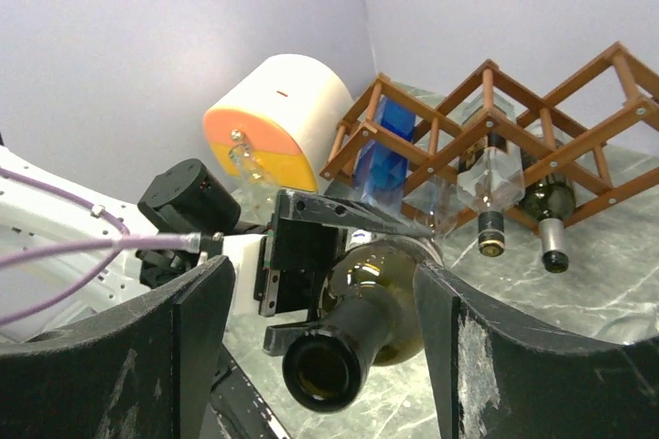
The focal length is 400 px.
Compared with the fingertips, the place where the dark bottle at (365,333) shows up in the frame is lower.
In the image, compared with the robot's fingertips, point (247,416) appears lower.
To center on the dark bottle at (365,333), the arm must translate right.
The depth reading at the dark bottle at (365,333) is 16.1 cm.
